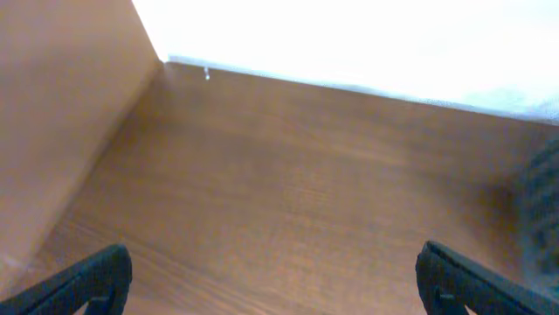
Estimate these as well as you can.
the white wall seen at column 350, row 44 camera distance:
0.465 m.
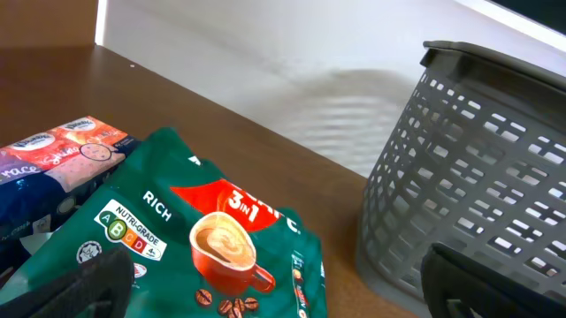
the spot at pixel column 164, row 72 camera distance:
0.648 m.
